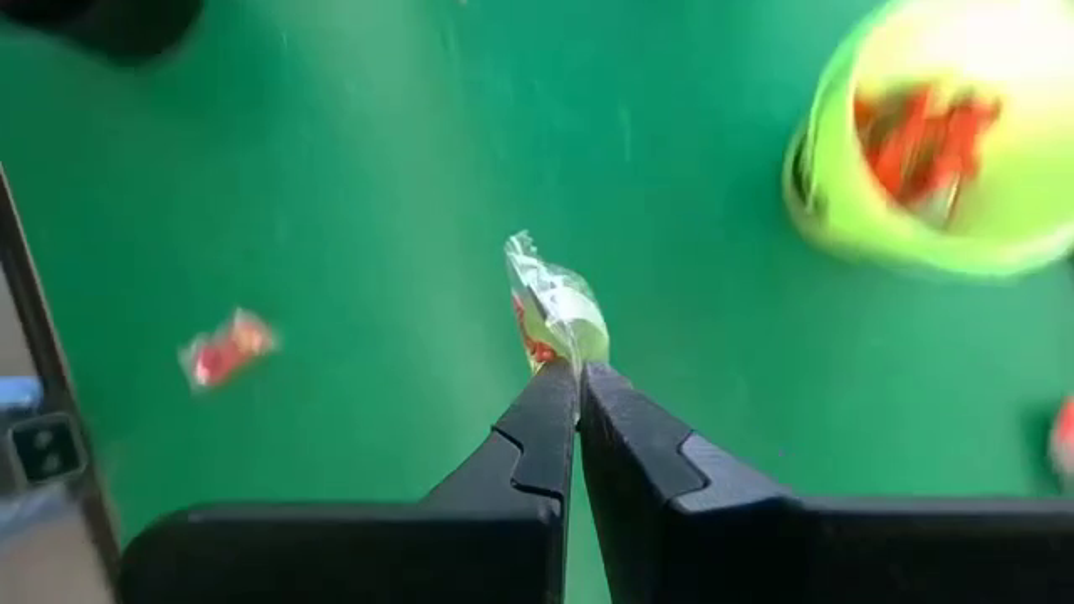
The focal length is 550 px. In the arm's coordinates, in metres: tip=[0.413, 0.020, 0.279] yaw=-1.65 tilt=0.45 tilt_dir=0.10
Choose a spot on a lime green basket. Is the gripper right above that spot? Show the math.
Lime green basket: pixel (985, 44)
Spot straight below the gripper: (581, 361)
Gap right in the image ≈ 0.229 m
Gap up in the image ≈ 0.182 m
Image right, in the arm's axes = (cos(yaw), sin(yaw)) = (cos(-1.65), sin(-1.65)) = (-0.079, -0.997)
Image up, in the arm's axes = (-sin(yaw), cos(yaw)) = (0.997, -0.079)
Move = gap right × image right + gap up × image up = 0.229 × (-0.079, -0.997) + 0.182 × (0.997, -0.079) = (0.163, -0.243) m
Target = tip + move = (0.413, 0.020) + (0.163, -0.243) = (0.576, -0.223) m
Distance to move = √(0.163² + (-0.243)²) = 0.293 m
Lined up (within 0.02 m)? 0.293 ≥ 0.02, so no
